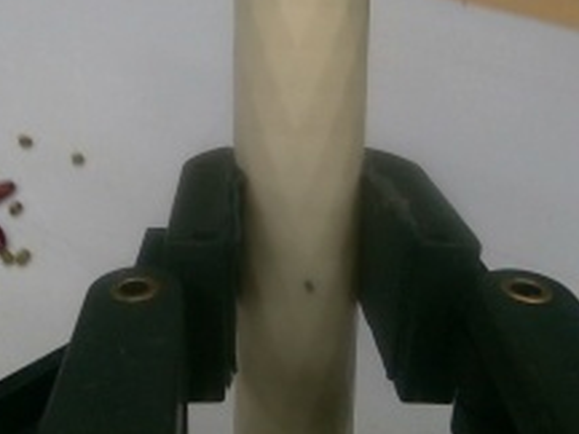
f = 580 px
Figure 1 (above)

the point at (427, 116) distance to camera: 10.6 inches.
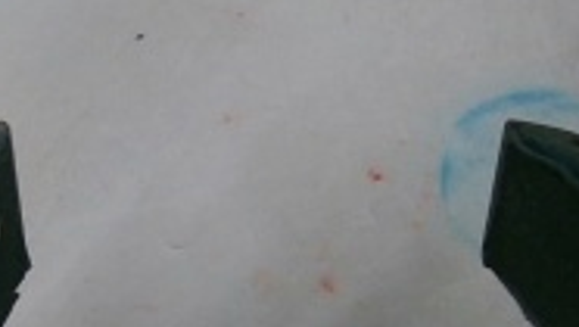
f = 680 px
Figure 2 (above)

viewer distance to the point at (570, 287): 3.7 inches.
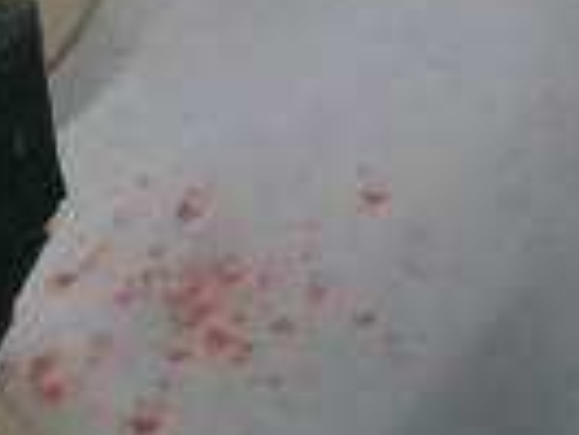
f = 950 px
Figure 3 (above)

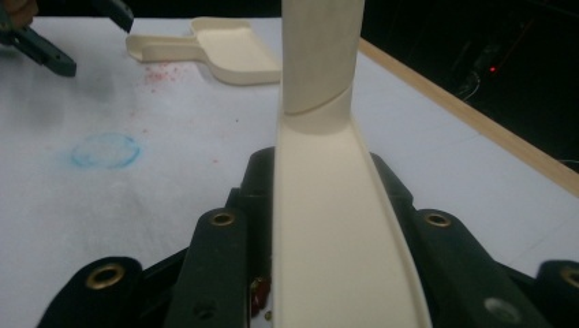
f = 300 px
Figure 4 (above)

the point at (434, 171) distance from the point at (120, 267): 11.4 inches.
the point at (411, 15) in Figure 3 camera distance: 6.7 inches.
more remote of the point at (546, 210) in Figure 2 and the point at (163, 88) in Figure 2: The point at (163, 88) in Figure 2.
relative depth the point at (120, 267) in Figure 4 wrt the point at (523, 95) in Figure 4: -57.9 inches.
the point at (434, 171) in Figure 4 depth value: 11.4 inches.
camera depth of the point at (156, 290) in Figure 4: 2.6 inches.
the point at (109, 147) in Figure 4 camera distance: 9.5 inches.
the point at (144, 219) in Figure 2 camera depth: 6.3 inches.
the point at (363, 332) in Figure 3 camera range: 5.8 inches.
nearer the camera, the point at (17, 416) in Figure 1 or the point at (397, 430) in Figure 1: The point at (17, 416) in Figure 1.
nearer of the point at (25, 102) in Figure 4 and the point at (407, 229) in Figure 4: The point at (407, 229) in Figure 4.
